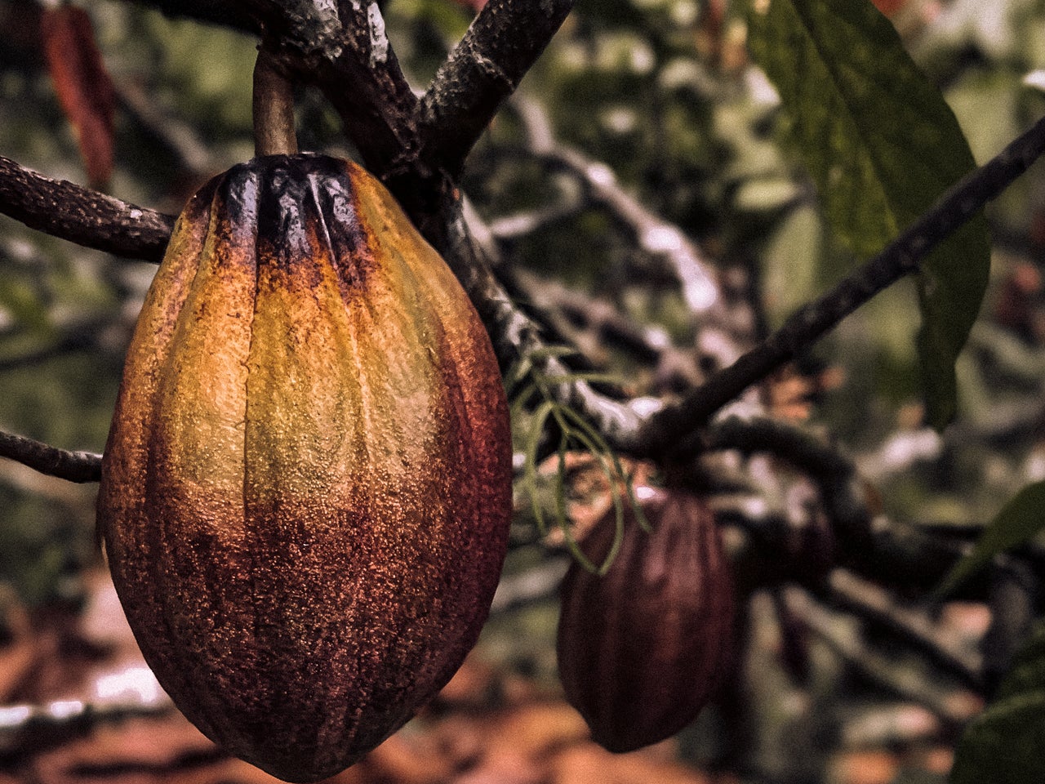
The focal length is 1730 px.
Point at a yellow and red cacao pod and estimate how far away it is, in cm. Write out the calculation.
Pixel: (307, 467)
Edges: (302, 155), (307, 778)
Size in pixels = √((307 - 302)² + (778 - 155)²) = 623 px
Real size ≈ 16.8 cm
Depth = focal length · real size / size in pixels = 1730 · 16.8 / 623 = 46.7 cm
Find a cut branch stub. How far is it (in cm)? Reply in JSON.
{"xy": [290, 4], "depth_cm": 47.6}
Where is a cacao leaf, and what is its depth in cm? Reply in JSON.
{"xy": [860, 119], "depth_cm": 62.9}
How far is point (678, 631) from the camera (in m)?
0.654
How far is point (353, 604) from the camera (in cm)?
46.5
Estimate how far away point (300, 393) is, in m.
0.457
